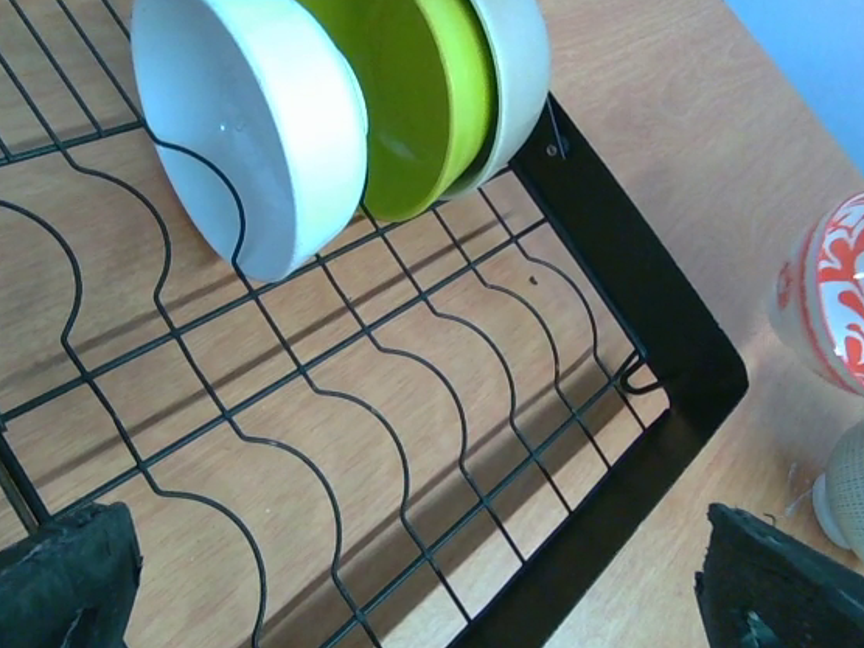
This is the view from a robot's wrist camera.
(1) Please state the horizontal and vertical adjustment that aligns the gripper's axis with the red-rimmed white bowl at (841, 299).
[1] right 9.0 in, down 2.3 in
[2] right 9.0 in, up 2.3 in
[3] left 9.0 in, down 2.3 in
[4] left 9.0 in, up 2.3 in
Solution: 1
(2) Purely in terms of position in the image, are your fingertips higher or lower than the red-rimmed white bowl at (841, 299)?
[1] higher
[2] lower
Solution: 2
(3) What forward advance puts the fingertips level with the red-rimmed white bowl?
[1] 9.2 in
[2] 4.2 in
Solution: 1
